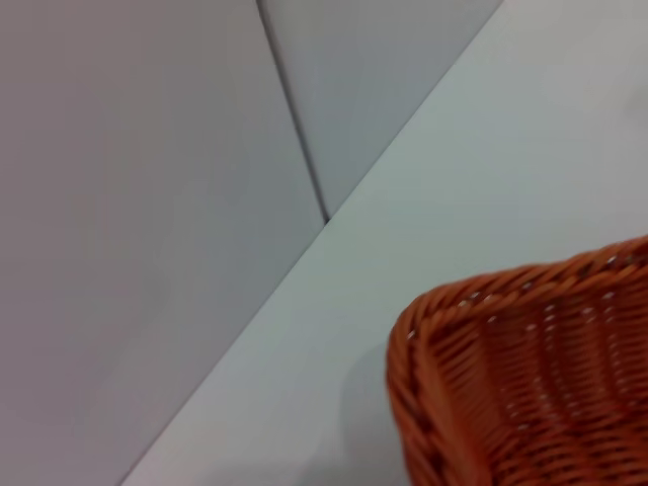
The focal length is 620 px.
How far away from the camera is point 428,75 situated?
0.474m

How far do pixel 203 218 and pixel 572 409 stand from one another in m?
0.215

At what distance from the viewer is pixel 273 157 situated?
343 mm

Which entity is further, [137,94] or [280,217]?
[280,217]

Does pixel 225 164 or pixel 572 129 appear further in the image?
pixel 572 129

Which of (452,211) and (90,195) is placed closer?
(90,195)

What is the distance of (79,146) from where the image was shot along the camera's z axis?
0.238 metres

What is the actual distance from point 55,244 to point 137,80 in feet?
0.241

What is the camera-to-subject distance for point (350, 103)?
0.388 meters

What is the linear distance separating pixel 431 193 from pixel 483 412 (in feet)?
0.578

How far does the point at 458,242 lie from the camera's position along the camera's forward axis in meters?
0.415

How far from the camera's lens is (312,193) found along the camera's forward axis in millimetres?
396

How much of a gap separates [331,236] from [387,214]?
4.3 centimetres

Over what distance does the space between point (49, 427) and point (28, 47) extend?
0.180m

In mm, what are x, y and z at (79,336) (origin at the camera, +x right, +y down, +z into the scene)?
(-109, 42, 284)

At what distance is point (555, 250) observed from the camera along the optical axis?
0.398 metres

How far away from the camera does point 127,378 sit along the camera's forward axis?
0.326m

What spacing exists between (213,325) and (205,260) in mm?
53

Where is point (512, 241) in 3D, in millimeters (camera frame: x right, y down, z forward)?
(129, -3, 408)

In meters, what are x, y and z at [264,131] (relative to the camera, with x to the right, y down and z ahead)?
(-0.028, -0.061, 0.326)

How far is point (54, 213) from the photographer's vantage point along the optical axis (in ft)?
0.797
